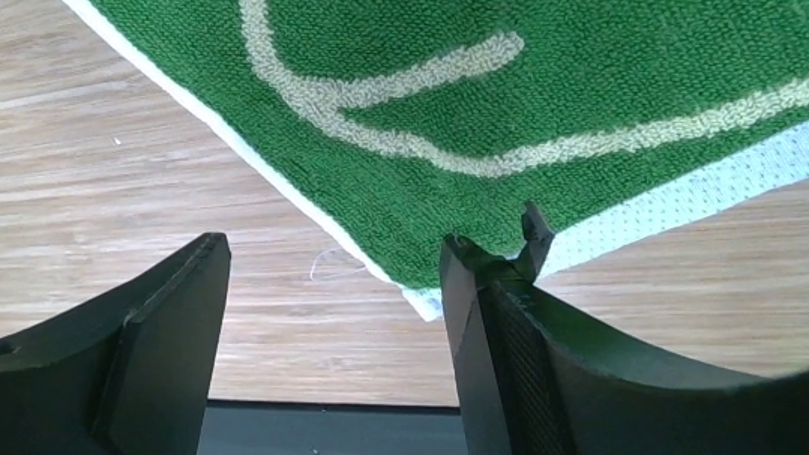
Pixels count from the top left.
you're the gripper. is the green towel at (442, 21) less than 30 millimetres from your fingertips? Answer yes or no. no
